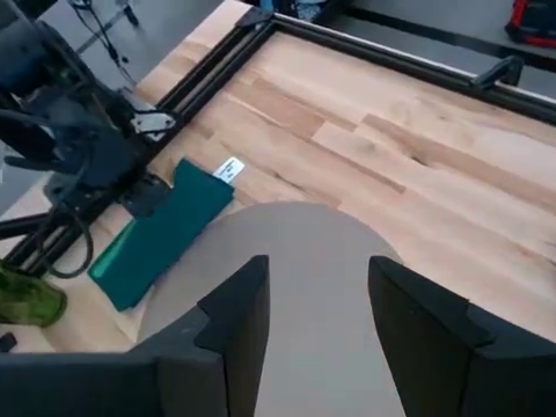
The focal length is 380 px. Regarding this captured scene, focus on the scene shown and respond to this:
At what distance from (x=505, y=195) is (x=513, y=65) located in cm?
20.4

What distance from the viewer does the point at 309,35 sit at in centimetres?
71.5

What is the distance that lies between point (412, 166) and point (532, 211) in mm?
158

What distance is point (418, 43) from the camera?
5.557 feet

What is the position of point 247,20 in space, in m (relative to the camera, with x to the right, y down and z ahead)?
(-0.065, -0.399, 0.795)

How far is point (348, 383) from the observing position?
422 millimetres

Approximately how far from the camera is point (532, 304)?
40.9cm

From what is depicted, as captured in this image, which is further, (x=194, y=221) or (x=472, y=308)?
(x=194, y=221)

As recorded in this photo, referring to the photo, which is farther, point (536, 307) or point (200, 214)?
point (200, 214)

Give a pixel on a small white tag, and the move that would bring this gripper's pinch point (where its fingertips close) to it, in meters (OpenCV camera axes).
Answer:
(227,170), offset (-0.096, -0.080, 0.510)

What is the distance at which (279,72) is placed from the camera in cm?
69.7

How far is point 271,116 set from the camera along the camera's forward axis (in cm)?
65.0

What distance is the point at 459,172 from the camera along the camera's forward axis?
0.51 metres

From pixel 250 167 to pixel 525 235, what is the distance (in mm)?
394

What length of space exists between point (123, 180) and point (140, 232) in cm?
15.7

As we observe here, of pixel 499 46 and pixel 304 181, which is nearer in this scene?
pixel 304 181

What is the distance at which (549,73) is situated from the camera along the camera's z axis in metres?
1.45

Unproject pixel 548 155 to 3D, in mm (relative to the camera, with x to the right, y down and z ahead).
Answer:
(358, -70, 483)
